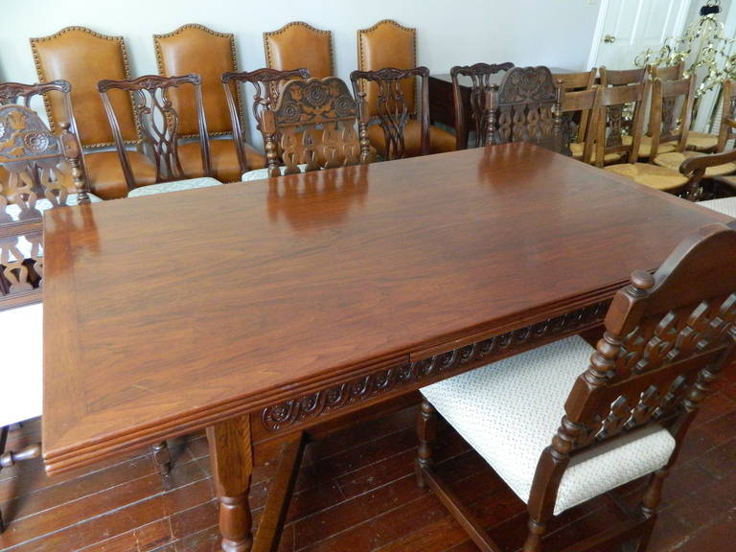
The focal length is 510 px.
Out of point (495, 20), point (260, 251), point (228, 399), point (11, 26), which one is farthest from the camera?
point (495, 20)

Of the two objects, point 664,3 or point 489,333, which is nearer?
point 489,333

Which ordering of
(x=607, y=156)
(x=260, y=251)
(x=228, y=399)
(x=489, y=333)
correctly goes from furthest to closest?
1. (x=607, y=156)
2. (x=260, y=251)
3. (x=489, y=333)
4. (x=228, y=399)

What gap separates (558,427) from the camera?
0.98 meters

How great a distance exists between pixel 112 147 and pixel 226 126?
62cm

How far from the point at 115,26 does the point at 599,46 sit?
3.48 meters

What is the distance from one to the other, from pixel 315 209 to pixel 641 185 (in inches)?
40.9

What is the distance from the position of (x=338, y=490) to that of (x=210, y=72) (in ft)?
7.73

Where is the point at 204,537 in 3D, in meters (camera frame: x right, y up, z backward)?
(-0.43, -0.69, -1.33)

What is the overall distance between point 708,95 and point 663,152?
2010 mm

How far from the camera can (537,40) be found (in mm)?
3941

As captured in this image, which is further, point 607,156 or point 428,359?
point 607,156

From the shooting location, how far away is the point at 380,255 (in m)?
1.15

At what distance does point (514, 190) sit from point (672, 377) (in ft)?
2.56

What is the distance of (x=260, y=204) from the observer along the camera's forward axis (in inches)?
56.2

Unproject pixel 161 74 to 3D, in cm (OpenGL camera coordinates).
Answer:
(-114, 111, -280)

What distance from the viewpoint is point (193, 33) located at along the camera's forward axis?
9.07ft

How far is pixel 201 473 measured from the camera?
1.51m

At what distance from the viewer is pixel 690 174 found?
245 cm

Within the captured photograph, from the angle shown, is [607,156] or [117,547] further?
[607,156]

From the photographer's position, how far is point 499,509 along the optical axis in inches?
56.5

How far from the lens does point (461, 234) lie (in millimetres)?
1255

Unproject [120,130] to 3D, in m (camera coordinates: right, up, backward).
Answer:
(-1.20, 0.70, -2.45)
